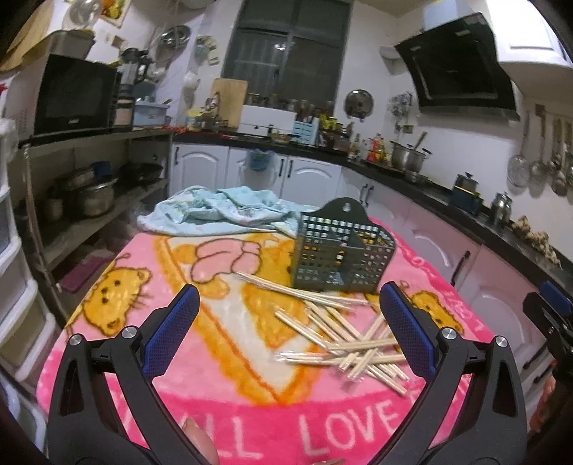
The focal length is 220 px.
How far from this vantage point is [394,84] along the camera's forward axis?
169.9 centimetres

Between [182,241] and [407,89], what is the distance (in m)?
2.140

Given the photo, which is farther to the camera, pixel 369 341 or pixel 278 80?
pixel 278 80

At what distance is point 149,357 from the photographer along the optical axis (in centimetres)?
5.5

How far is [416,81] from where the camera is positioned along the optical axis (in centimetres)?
114.9

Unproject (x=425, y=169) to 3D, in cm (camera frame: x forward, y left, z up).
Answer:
(135.6, -102.3, 43.1)

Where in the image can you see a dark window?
(287, 47)

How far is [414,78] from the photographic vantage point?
3.773 feet

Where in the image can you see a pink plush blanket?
(229, 429)

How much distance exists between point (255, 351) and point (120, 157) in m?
1.596

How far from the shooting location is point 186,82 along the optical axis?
1386 mm

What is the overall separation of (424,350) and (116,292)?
0.385 meters

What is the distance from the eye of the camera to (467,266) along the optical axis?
492 mm

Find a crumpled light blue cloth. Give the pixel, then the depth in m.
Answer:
(222,211), 0.558 m

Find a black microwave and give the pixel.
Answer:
(75, 95)

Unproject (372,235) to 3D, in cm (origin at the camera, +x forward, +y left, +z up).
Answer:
(42.7, -17.6, -1.6)

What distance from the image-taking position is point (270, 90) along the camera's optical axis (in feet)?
6.032

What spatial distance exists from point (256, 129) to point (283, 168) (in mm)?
657

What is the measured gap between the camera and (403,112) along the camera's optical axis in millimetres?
1583

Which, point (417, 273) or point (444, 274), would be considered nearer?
point (417, 273)

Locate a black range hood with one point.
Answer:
[462, 61]

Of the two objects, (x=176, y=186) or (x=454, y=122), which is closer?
(x=454, y=122)
